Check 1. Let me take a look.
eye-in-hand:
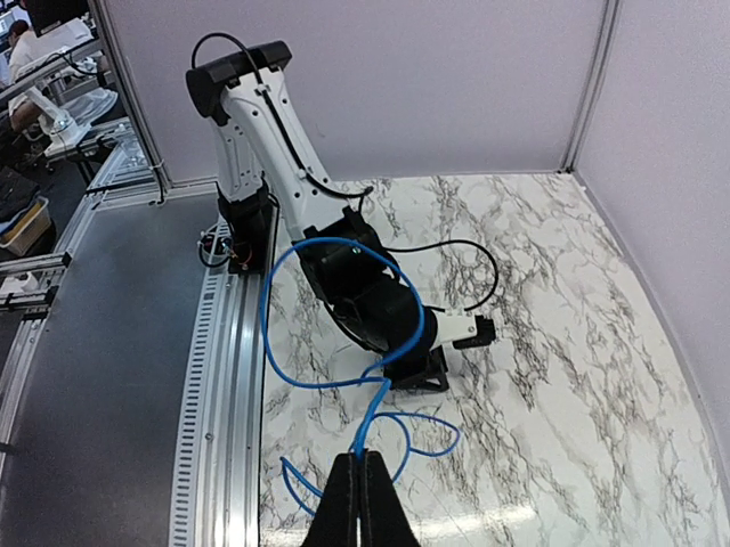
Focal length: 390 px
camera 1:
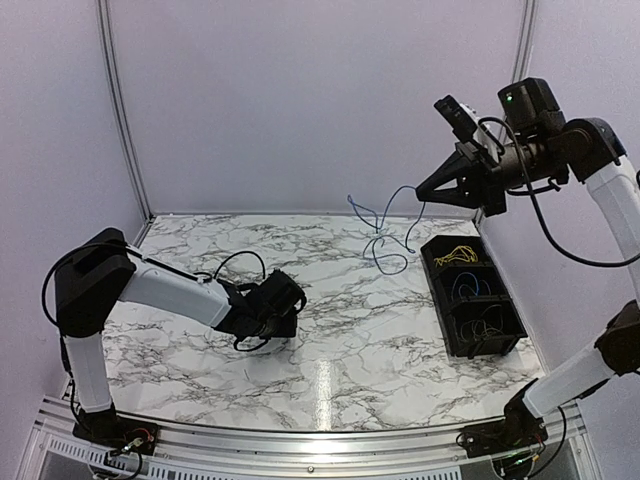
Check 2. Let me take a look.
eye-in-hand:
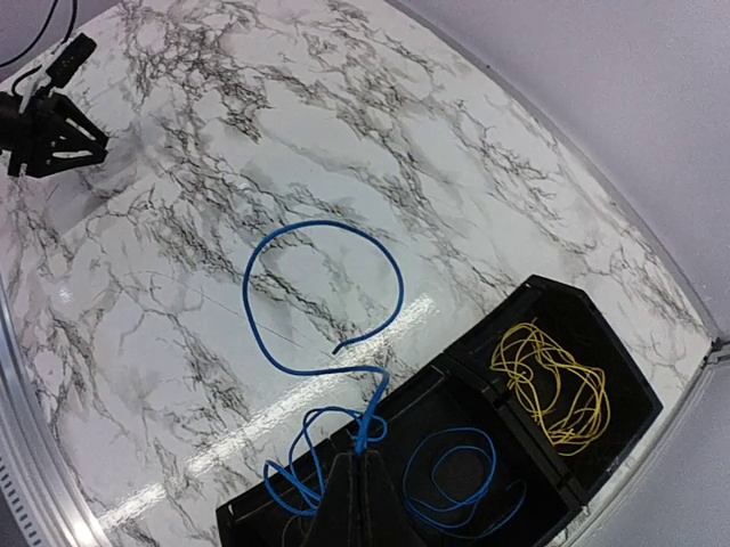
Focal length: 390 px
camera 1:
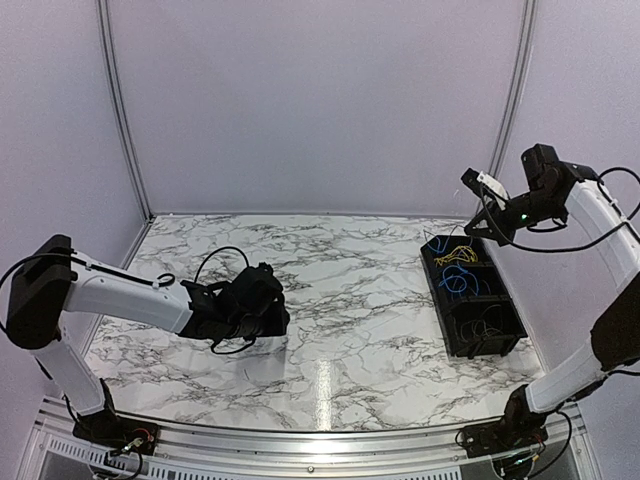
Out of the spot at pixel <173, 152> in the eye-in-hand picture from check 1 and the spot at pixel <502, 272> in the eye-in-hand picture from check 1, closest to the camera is the spot at pixel <502, 272> in the eye-in-hand picture from check 1.
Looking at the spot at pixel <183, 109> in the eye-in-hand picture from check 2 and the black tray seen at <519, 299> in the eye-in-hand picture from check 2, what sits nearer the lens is the black tray seen at <519, 299> in the eye-in-hand picture from check 2.
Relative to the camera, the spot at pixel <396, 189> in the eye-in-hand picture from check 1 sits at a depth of 32.8in.
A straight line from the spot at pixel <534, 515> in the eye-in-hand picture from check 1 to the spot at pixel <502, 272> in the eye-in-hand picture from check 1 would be 16.2in long.
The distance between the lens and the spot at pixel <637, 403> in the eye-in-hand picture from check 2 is 10.9in.
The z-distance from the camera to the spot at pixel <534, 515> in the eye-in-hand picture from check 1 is 16.0in.
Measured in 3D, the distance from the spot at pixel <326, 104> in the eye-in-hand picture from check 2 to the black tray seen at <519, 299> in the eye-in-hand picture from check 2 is 12.6in.
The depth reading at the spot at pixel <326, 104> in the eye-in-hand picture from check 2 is 18.0in.
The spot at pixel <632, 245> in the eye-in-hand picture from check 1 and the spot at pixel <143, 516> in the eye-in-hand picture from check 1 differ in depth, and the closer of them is the spot at pixel <143, 516> in the eye-in-hand picture from check 1.
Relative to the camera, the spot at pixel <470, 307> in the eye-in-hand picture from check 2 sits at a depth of 14.7in.
